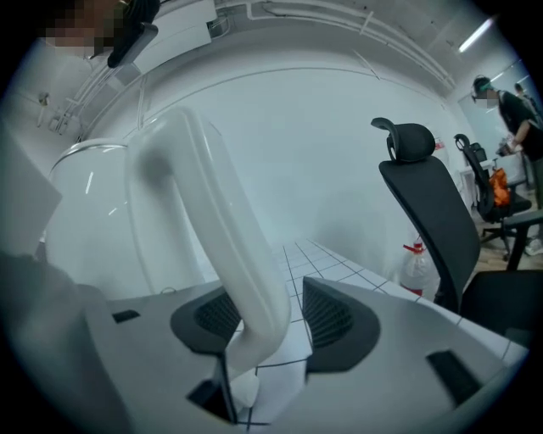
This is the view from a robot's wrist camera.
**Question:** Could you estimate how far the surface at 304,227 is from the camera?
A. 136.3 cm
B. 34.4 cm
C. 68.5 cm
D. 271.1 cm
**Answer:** C. 68.5 cm

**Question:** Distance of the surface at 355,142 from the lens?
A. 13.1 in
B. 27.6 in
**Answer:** B. 27.6 in

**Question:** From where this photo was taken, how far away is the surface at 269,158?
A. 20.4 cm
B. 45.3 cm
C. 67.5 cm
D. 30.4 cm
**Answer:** C. 67.5 cm

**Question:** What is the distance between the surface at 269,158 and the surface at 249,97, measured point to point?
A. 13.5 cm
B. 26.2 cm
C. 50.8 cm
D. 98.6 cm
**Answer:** C. 50.8 cm

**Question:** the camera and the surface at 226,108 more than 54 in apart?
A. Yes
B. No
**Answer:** B. No

